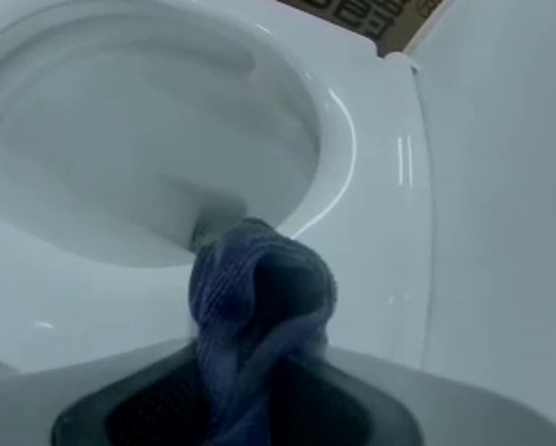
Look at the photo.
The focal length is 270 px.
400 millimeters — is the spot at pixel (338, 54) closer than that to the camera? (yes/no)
yes
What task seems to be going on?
The gripper seems to be wiping down a white, toilet-like bowl with a cloth.
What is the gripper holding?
A bluish-purple cloth
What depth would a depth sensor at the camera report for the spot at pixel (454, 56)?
195 millimeters
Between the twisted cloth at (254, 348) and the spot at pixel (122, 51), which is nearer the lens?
the twisted cloth at (254, 348)
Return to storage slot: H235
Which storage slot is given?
The storage slot is H235.
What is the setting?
It is a close view of a glossy white fixture that looks like a toilet bowl.
